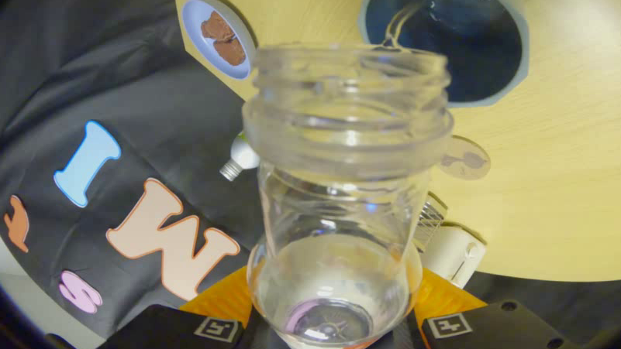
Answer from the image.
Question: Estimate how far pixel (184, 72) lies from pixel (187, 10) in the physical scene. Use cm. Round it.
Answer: 37cm.

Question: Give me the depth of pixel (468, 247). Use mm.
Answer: 384mm.

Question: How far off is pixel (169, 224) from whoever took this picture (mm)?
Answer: 648mm.

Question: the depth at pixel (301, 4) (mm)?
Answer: 228mm.

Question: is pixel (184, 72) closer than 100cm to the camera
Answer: Yes.

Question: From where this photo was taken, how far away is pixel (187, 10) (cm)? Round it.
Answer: 30cm.

